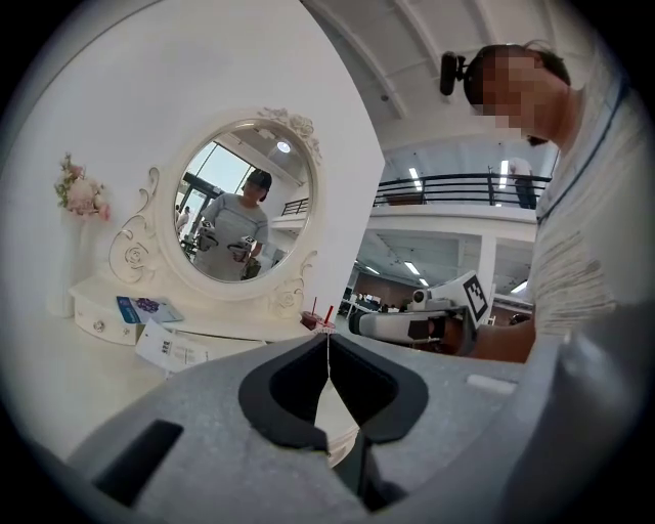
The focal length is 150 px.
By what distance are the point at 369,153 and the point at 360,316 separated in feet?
3.530

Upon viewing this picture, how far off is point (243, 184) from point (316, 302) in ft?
1.924

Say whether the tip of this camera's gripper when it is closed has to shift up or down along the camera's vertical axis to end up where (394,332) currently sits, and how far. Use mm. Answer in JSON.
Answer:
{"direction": "down", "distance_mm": 21}

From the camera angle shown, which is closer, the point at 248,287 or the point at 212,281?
the point at 212,281

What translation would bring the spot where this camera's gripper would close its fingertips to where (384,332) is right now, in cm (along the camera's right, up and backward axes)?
(4.8, -2.1, -3.0)

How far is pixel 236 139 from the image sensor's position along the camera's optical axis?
0.390m

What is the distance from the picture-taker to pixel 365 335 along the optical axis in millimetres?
144

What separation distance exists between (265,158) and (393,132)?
4.796m

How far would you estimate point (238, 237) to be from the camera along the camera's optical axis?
47.4cm

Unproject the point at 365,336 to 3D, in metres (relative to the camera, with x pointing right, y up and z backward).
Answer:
(0.039, -0.080, -0.144)

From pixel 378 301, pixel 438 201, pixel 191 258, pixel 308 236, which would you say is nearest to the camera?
pixel 191 258

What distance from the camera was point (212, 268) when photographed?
41.8 cm

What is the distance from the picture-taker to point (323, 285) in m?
0.754

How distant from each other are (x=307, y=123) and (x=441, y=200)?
3.144 metres

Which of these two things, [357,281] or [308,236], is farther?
[357,281]

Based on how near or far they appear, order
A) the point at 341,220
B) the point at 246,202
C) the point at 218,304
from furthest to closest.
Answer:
the point at 341,220, the point at 246,202, the point at 218,304

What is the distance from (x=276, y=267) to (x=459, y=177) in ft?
12.307

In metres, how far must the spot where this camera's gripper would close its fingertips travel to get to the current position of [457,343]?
0.158

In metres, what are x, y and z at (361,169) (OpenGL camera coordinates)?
(0.204, 0.529, -0.839)

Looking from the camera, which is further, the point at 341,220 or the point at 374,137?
the point at 374,137

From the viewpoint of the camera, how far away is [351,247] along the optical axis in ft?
2.902

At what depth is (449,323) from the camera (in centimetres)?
14.5

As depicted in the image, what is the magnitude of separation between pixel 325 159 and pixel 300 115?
0.697ft

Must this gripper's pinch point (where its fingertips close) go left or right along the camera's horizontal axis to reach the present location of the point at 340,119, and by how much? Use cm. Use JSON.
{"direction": "right", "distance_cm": 5.6}

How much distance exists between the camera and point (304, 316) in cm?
67.3

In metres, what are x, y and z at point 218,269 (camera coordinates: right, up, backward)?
(-0.347, -0.038, -0.431)

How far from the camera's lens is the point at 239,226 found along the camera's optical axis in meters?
0.471
